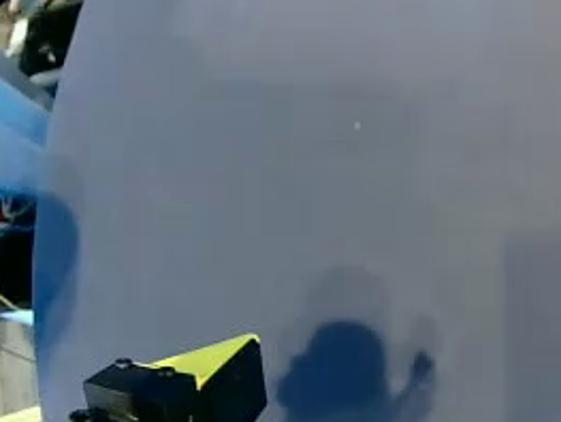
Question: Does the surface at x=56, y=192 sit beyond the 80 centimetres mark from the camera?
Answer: no

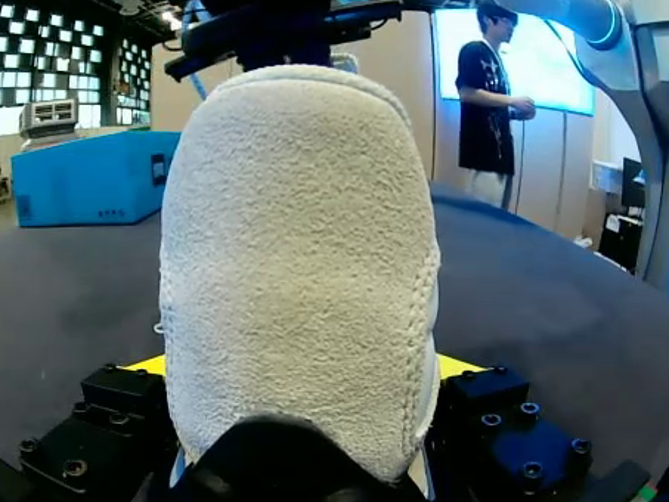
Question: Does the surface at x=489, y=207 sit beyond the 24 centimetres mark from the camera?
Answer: yes

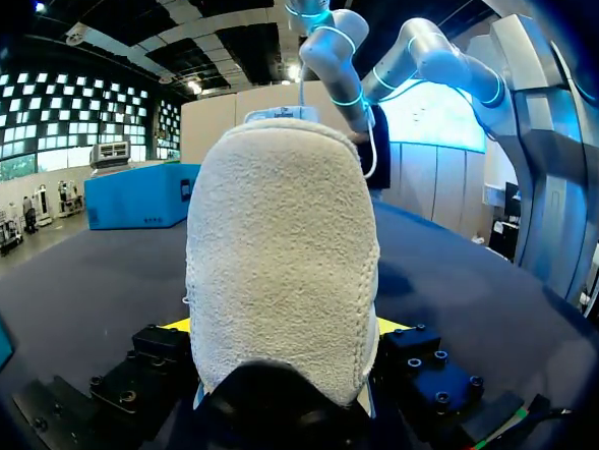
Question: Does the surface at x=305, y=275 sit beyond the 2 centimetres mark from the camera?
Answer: yes

